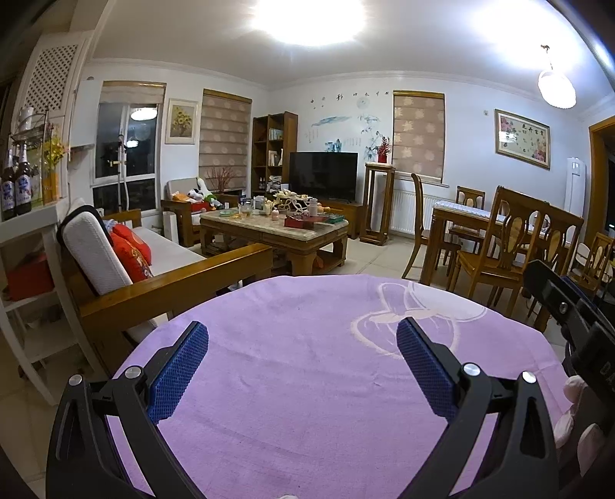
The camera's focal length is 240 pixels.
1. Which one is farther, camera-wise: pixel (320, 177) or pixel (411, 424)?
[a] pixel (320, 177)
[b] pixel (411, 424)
a
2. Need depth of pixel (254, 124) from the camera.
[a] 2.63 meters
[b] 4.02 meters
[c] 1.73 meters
b
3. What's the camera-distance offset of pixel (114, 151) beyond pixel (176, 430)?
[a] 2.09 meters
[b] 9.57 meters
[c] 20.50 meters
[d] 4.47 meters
a
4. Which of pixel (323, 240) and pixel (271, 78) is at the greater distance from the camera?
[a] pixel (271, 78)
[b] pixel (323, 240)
a
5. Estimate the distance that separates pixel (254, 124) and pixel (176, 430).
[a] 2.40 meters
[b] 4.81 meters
b
